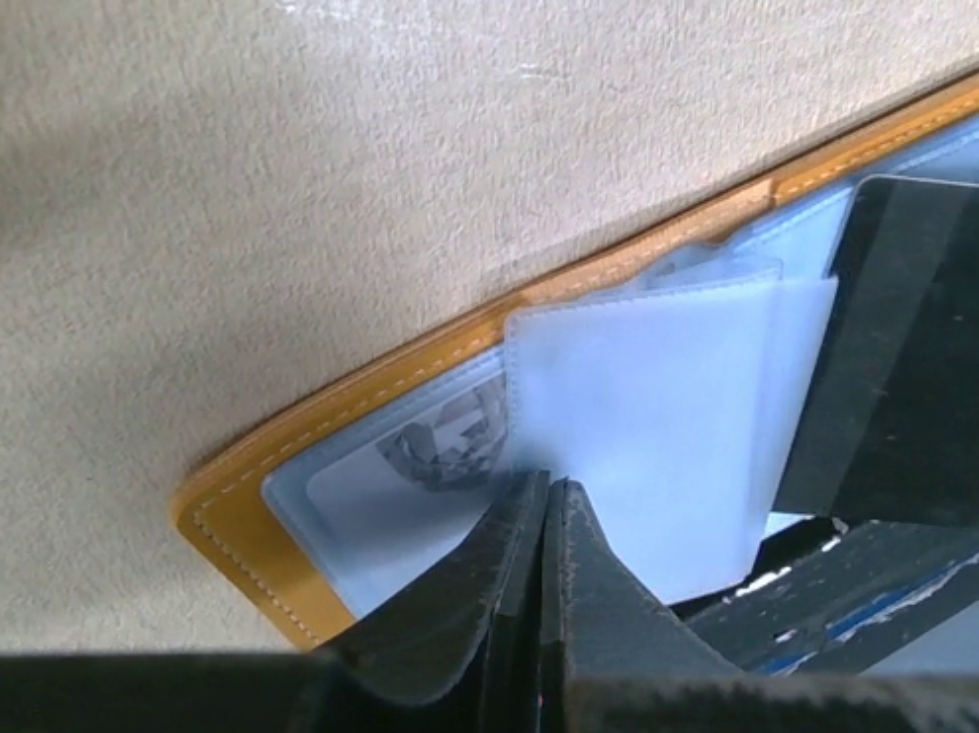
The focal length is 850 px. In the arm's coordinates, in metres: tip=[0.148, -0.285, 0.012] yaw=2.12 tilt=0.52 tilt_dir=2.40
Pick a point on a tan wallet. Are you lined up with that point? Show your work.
Tan wallet: at (220, 514)
Where the gripper would land: (529, 466)
Offset right in the picture: about -0.049 m
Offset up in the picture: about 0.021 m, after correcting for the viewing angle (in raw pixels, the point is below the landing spot)
Picture right, in the arm's axes = (cos(yaw), sin(yaw)) = (cos(2.12), sin(2.12)) = (-0.522, 0.853)
Picture up, in the arm's axes = (-sin(yaw), cos(yaw)) = (-0.853, -0.522)
Move = offset right * picture right + offset up * picture up = -0.049 * (-0.522, 0.853) + 0.021 * (-0.853, -0.522) = (0.008, -0.053) m
Target = tip + move = (0.148, -0.285) + (0.008, -0.053) = (0.156, -0.338) m
Distance to move = sqrt(0.008^2 + (-0.053)^2) = 0.054 m
Lined up (within 0.02 m)? 0.054 >= 0.02, so no
